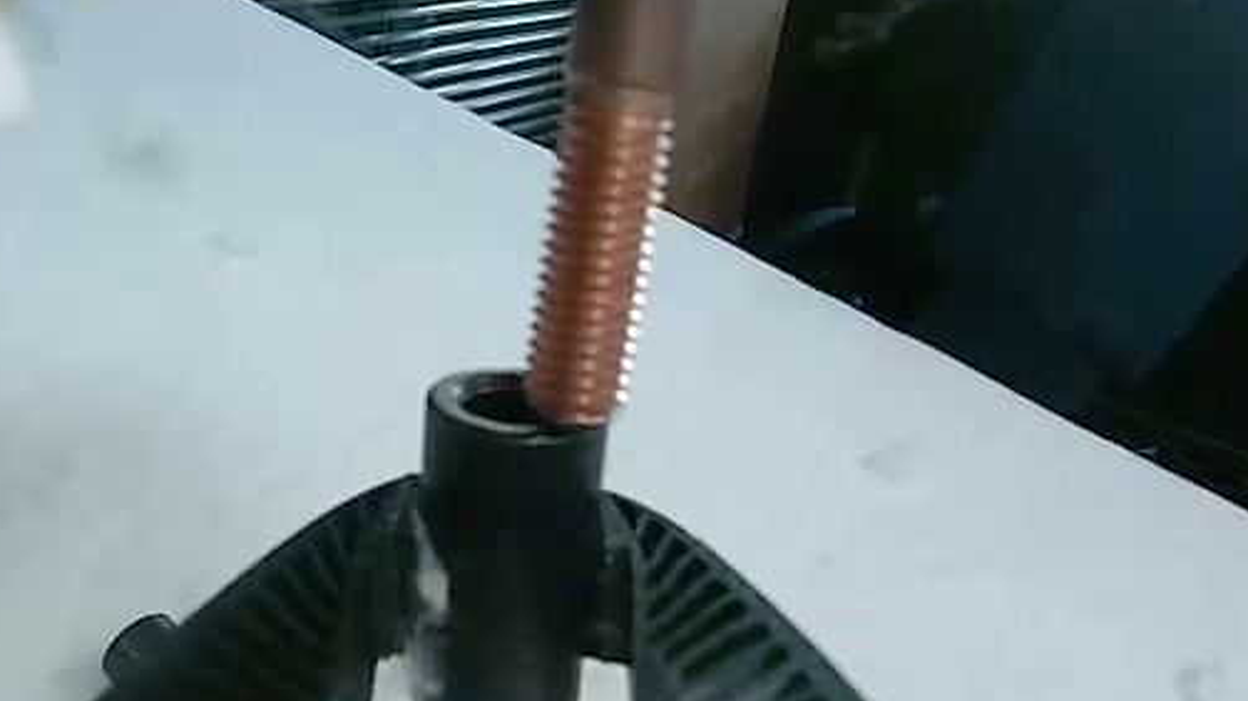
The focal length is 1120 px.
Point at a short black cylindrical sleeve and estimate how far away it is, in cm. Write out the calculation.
Position in the image: (505, 592)
Opposite edges: (415, 548), (605, 572)
Size in the image = √((605 - 415)² + (572 - 548)²) = 192 px
Real size ≈ 2.1 cm
Distance = focal length × real size / size in the image = 1120 × 2.1 / 192 = 12.2 cm
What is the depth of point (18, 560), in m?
0.273
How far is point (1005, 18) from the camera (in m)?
0.488
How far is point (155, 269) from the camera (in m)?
0.393
